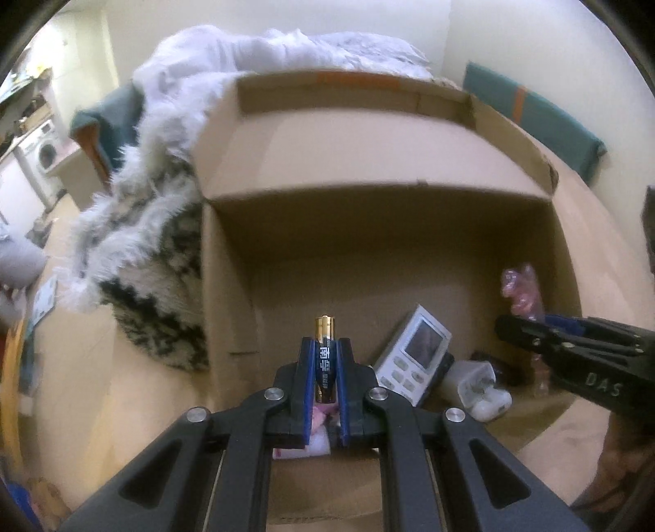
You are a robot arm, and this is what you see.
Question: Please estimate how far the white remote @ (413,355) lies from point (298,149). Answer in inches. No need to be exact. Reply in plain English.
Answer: The distance separating the white remote @ (413,355) and point (298,149) is roughly 7 in.

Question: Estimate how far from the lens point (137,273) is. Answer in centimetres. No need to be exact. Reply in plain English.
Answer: From where the picture was taken, point (137,273) is about 17 cm away.

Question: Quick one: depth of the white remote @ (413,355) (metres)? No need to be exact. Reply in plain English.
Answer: The white remote @ (413,355) is at a depth of 0.18 m.

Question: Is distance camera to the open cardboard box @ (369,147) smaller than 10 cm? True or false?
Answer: false

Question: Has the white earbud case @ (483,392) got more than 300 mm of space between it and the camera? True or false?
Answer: false

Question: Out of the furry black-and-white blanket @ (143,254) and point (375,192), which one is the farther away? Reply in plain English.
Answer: Seen from the camera, of the furry black-and-white blanket @ (143,254) and point (375,192) the further one is the furry black-and-white blanket @ (143,254).

